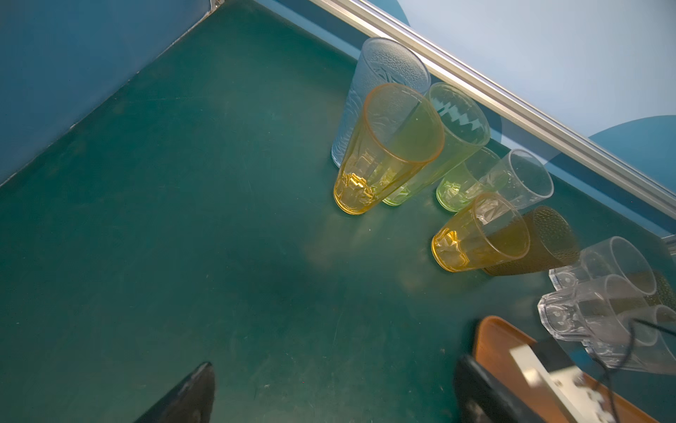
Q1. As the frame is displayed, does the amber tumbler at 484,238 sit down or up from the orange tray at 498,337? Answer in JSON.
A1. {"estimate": "up"}

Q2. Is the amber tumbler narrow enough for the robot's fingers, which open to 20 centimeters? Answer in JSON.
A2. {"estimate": true}

